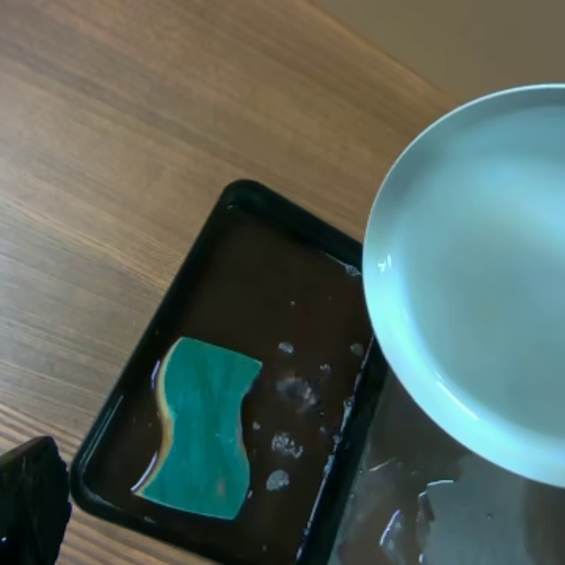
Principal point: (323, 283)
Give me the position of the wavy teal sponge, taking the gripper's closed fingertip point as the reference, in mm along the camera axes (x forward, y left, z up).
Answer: (266, 82, -66)
